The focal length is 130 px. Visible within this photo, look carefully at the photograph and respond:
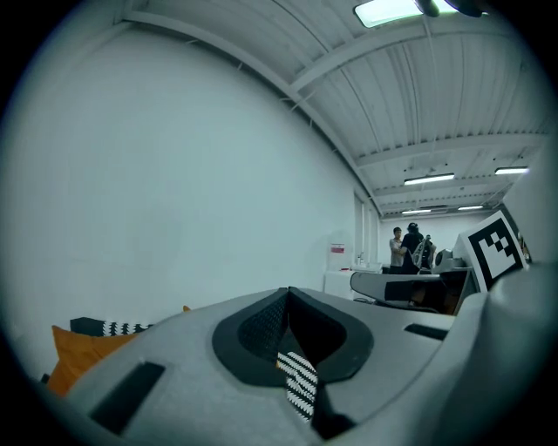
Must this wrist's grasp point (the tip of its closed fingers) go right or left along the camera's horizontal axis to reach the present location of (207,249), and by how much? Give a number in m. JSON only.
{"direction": "left", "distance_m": 0.414}

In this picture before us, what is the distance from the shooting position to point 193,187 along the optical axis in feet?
2.049

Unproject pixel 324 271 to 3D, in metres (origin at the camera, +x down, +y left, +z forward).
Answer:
(0.582, -0.514, 1.471)

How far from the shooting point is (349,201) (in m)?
2.178

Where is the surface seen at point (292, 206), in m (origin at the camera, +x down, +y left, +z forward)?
(-0.138, -0.097, 1.147)

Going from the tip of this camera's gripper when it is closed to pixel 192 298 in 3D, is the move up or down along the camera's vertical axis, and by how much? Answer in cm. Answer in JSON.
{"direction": "down", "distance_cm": 35.7}

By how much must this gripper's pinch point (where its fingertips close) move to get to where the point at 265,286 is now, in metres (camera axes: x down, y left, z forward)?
(0.414, 0.125, 0.795)

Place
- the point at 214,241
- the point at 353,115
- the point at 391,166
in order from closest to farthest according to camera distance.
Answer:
the point at 214,241
the point at 353,115
the point at 391,166

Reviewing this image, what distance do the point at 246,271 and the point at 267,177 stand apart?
69.7 cm

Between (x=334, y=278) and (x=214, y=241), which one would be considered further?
(x=334, y=278)

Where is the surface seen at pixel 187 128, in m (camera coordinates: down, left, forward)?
(-0.554, 0.555, 0.576)

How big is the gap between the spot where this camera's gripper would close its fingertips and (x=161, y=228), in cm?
71.0

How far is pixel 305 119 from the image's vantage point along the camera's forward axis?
4.696ft

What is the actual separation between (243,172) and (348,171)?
225.1 centimetres

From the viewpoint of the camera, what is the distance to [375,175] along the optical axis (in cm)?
254.9

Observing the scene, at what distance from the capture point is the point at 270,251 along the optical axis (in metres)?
0.960

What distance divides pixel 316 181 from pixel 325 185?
0.691ft

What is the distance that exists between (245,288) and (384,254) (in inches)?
191.20

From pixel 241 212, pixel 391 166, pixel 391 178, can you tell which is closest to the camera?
pixel 241 212

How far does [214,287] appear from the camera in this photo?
0.666m

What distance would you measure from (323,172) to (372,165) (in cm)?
131.5

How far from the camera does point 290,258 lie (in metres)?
1.096

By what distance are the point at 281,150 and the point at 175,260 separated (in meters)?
1.139

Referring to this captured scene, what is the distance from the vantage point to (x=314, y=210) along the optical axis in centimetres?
137.9

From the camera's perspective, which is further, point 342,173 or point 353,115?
point 342,173

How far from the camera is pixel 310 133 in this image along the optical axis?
1.480 m

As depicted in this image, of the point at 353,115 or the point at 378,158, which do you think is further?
the point at 378,158
